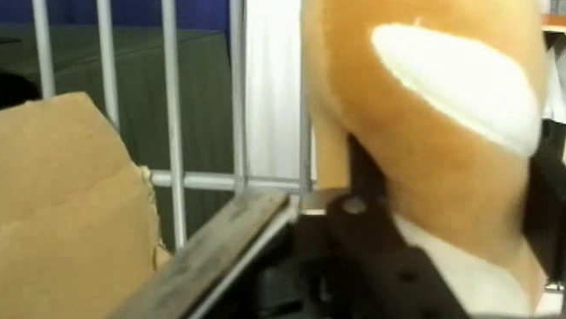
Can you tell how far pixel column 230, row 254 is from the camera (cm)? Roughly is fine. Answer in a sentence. The camera sees pixel column 230, row 254 at a depth of 12 cm.
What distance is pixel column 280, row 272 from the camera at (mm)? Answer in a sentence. The distance between the lens and pixel column 280, row 272 is 111 mm.
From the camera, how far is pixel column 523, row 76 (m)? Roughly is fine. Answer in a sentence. Relative to the camera, pixel column 523, row 76 sits at a depth of 0.13 m.
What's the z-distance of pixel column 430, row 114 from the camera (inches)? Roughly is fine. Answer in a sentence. Along the camera's viewing axis, pixel column 430, row 114 is 5 in out.
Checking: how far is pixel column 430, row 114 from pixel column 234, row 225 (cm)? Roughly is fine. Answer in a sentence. The actual distance between pixel column 430, row 114 and pixel column 234, row 225 is close to 5 cm.
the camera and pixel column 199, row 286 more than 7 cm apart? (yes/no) yes
